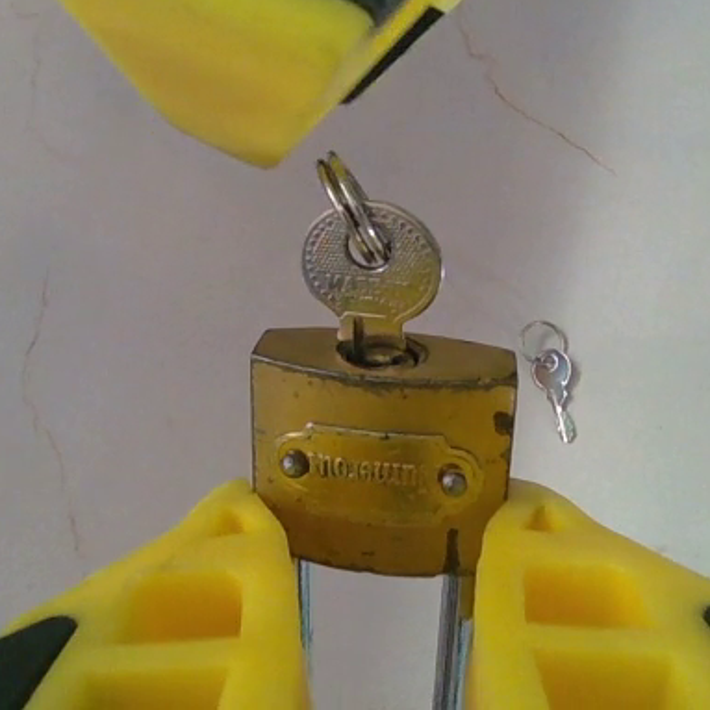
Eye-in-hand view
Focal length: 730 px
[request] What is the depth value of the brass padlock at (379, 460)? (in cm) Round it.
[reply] roughly 8 cm
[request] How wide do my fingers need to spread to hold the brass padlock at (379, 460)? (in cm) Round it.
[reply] roughly 3 cm
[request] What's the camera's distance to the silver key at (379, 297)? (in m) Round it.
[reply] roughly 0.09 m
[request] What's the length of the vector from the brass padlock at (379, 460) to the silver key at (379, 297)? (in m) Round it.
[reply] roughly 0.02 m
